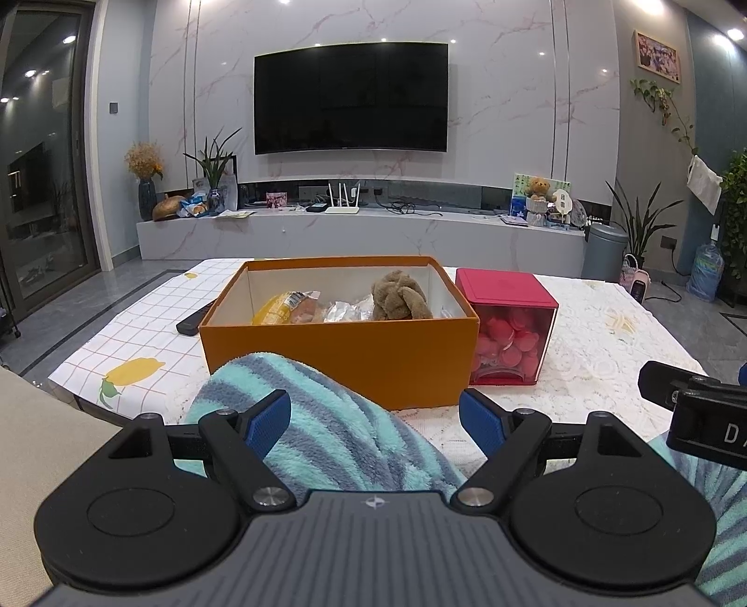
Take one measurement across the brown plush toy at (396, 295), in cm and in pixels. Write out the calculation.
Physical size ≈ 5.7 cm
Edge pixels: (373, 296), (424, 294)
Size in pixels = √((424 - 373)² + (296 - 294)²) = 51 px
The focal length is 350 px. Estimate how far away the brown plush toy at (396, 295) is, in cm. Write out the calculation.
Depth = focal length · physical size / size in pixels = 350 · 5.7 / 51 = 39.1 cm
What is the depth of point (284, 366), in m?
0.220
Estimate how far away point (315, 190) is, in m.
2.091
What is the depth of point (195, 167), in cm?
208.3
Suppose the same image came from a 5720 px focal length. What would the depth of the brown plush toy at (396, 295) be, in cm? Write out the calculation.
Depth = focal length · physical size / size in pixels = 5720 · 5.7 / 51 = 639.3 cm
